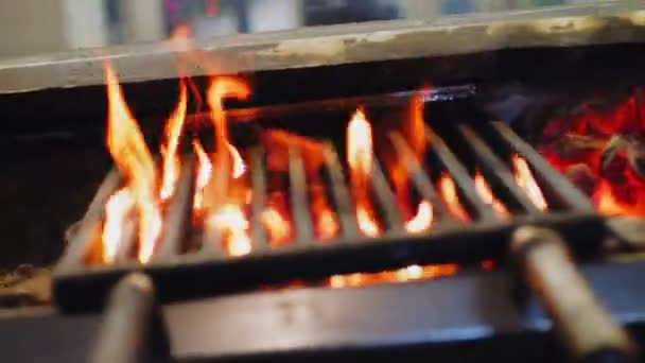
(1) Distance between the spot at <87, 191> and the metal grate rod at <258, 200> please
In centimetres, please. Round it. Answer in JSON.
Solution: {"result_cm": 30}
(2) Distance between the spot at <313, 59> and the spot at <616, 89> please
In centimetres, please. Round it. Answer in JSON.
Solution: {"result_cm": 40}
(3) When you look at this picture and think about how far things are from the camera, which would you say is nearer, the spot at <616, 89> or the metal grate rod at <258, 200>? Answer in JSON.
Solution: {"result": "metal grate rod at <258, 200>"}
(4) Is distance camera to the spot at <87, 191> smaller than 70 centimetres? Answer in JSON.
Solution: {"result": false}
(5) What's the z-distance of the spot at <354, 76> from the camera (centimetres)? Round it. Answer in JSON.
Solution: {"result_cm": 160}
